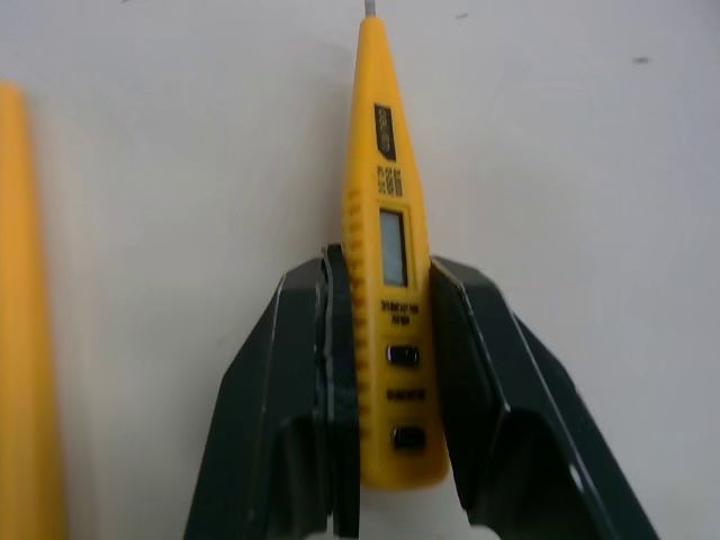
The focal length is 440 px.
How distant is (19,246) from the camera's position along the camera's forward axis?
103 millimetres

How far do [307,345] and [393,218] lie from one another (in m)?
0.037

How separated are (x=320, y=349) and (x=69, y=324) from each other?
6.6 cm

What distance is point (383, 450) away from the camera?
7.3 centimetres

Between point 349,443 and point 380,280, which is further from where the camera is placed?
point 380,280

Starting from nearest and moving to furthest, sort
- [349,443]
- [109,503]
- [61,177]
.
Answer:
[349,443]
[109,503]
[61,177]

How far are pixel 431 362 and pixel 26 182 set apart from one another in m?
0.109

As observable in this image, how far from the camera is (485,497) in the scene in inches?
2.53

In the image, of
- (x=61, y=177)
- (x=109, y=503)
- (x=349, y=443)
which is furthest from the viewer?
(x=61, y=177)

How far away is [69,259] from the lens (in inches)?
4.08

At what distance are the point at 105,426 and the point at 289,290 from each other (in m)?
0.051

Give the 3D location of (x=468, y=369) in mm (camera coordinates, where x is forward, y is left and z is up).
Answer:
(64, -16, -15)

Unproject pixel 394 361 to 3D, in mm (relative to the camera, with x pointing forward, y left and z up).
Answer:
(77, -6, -16)

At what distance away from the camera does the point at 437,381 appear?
0.078 meters

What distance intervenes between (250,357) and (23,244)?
0.078 metres

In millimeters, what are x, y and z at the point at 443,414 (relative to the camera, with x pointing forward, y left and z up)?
(75, -14, -24)

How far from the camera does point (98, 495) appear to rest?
0.267 ft

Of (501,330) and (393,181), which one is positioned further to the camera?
(393,181)

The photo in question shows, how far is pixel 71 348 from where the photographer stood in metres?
0.094

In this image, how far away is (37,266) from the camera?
103 millimetres

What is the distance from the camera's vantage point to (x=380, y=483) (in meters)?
0.071
